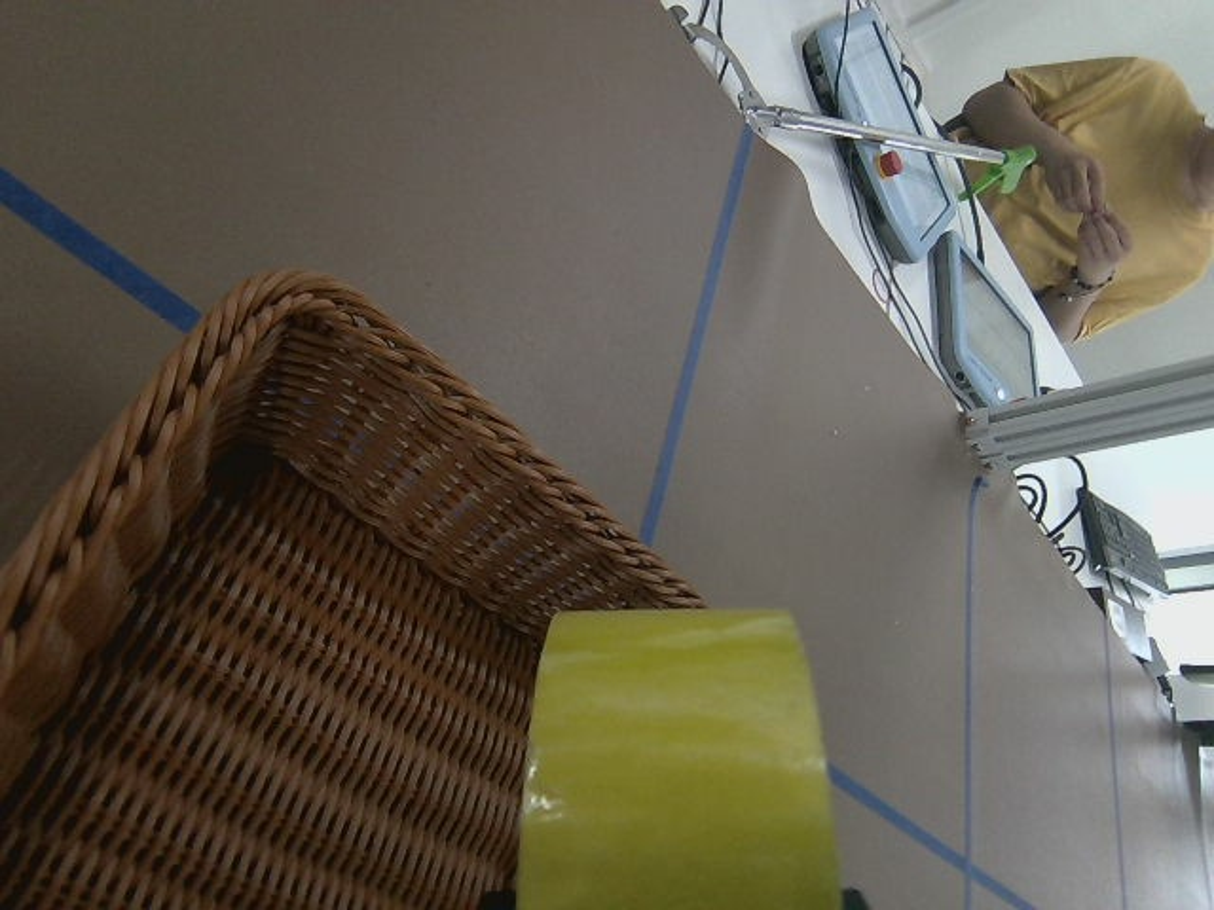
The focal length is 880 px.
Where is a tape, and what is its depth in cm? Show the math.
Location: (676, 795)
Edges: (528, 760), (824, 760)
Size in pixels = 824 - 528 = 296 px
Physical size ≈ 4.0 cm
Distance from the camera = focal length · physical size / size in pixels = 880 · 4.0 / 296 = 11.9 cm
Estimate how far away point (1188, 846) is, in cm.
101.7
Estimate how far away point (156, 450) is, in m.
0.200
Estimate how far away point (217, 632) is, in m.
0.267
